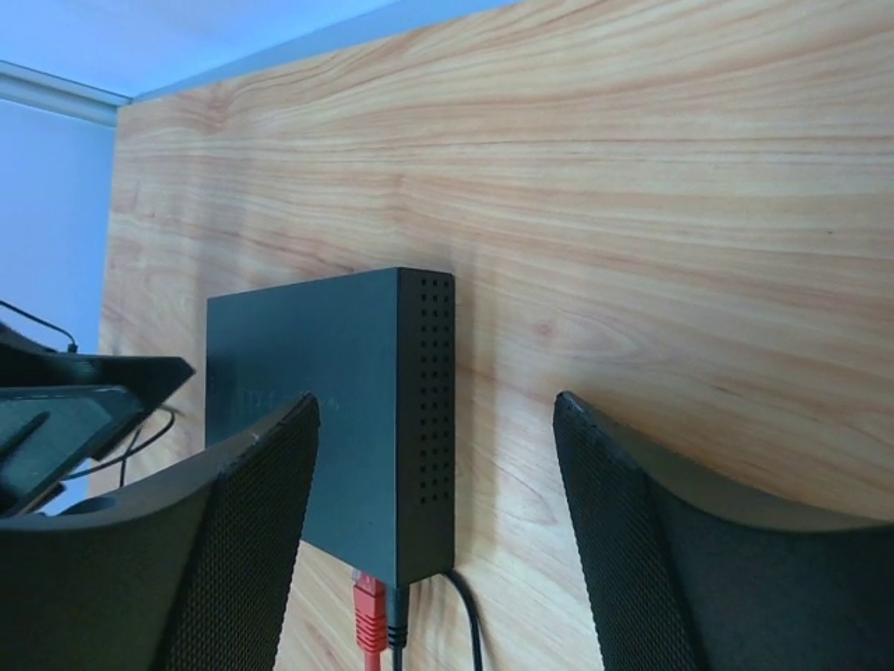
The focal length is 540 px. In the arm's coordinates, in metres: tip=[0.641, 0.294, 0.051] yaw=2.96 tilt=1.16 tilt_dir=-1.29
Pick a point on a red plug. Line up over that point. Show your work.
Red plug: at (368, 587)
Where the gripper would land: (501, 404)
Error right in the image ≈ -0.051 m
Error up in the image ≈ -0.064 m
Image right, in the arm's axes = (cos(yaw), sin(yaw)) = (cos(2.96), sin(2.96)) = (-0.984, 0.181)
Image up, in the arm's axes = (-sin(yaw), cos(yaw)) = (-0.181, -0.984)
Move = error right * image right + error up * image up = -0.051 * (-0.984, 0.181) + (-0.064) * (-0.181, -0.984) = (0.062, 0.054) m
Goal = tip + move = (0.641, 0.294) + (0.062, 0.054) = (0.703, 0.348) m
Distance to move = sqrt(0.062^2 + 0.054^2) = 0.082 m
Lined up before moving (within 0.02 m)? 0.082 >= 0.02, so no
